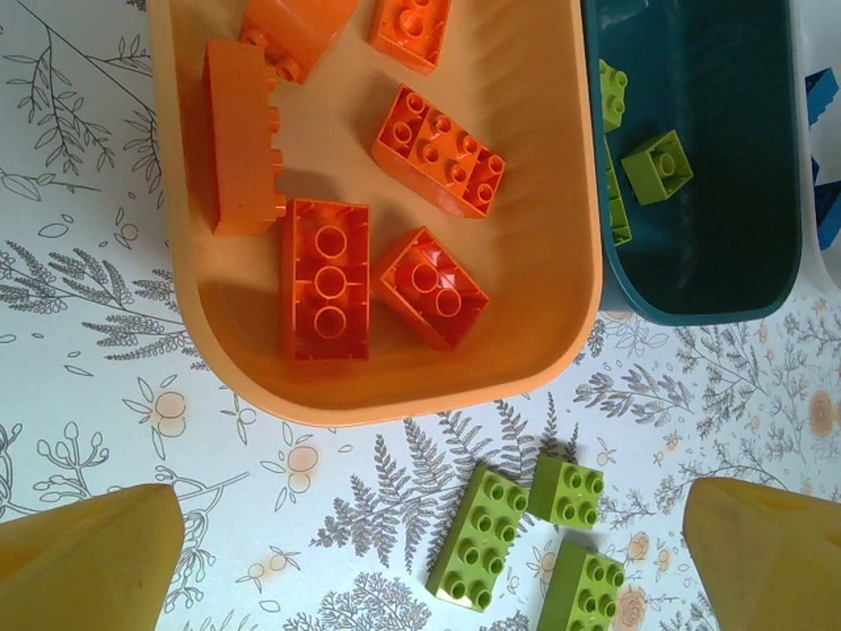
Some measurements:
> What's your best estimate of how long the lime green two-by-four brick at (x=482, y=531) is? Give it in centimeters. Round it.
6 centimeters
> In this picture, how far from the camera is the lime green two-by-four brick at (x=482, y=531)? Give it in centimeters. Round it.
25 centimeters
